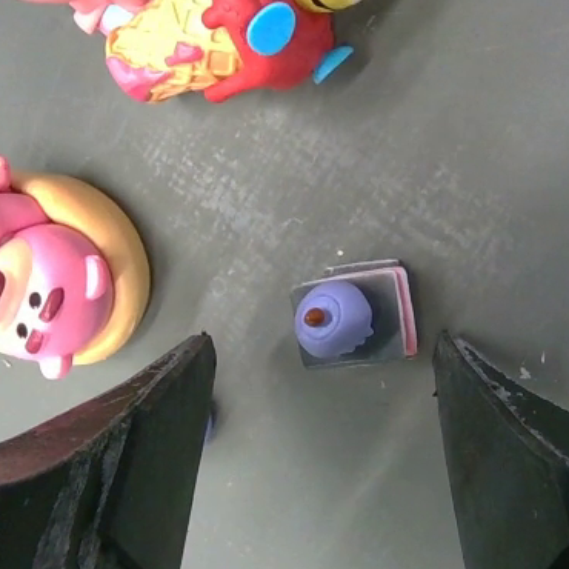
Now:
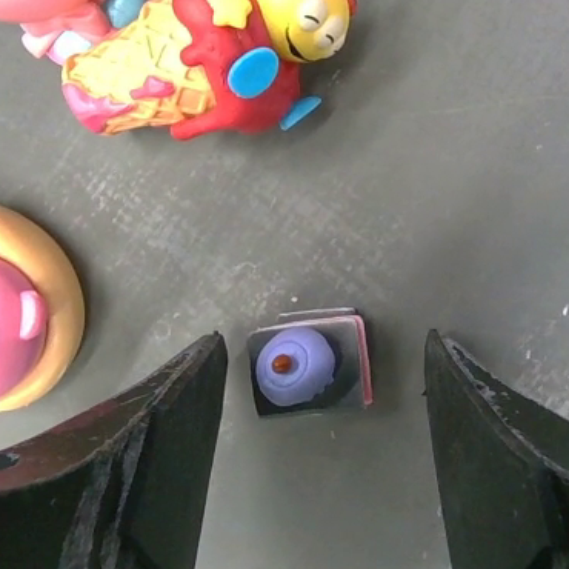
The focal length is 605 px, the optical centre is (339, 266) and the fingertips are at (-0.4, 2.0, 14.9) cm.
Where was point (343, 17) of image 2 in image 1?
out of view
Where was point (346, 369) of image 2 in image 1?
[385, 321]
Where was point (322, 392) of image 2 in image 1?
[363, 343]
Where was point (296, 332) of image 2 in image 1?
[331, 286]
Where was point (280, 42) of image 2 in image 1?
out of view
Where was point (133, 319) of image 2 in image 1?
[192, 277]
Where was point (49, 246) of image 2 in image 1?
[113, 212]
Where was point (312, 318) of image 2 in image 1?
[356, 270]
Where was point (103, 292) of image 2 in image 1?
[165, 253]
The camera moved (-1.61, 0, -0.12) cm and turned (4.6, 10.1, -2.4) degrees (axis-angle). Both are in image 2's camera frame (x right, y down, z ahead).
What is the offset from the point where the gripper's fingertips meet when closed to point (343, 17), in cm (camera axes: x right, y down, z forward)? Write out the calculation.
In image 1: out of view, so can't triangulate
Depth ≈ 13.3 cm
Right of the camera = (x - centre x) · depth / focal length = (343 - 339) · 13.3 / 605 = 0.1 cm
Down from the camera = (y - centre y) · depth / focal length = (17 - 266) · 13.3 / 605 = -5.5 cm
From the fingertips = (right, down, depth) - fingertips = (0.1, -5.5, 13.3) - (-0.4, 2.0, 14.9) = (0.5, -7.5, -1.6) cm
Between the fingers? no
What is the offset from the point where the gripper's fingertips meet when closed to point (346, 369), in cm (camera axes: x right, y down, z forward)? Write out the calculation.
In image 1: (385, 321)
Lens distortion: small
With the camera's turn undone = (385, 321) rotated by (-4.6, -10.1, 2.4) degrees = (275, 370)
Shift in x = 275 - 346 = -71 px
Pixels from centre = 275 - 339 = -64 px
Depth = (focal length · move right - pixels from centre · move ahead) / shift = (605 · (-1.61) - (-64) · (-0.12)) / (-71) = (-974.05 - 7.68) / (-71) = -981.73 / (-71) = 13.8 cm
Right of the camera = (x - centre x) · depth / focal length = (346 - 339) · 13.8 / 605 = 0.2 cm
Down from the camera = (y - centre y) · depth / focal length = (369 - 266) · 13.8 / 605 = 2.3 cm
From the fingertips = (right, down, depth) - fingertips = (0.2, 2.3, 13.8) - (-0.4, 2.0, 14.9) = (0.6, 0.3, -1.1) cm
Between the fingers? yes
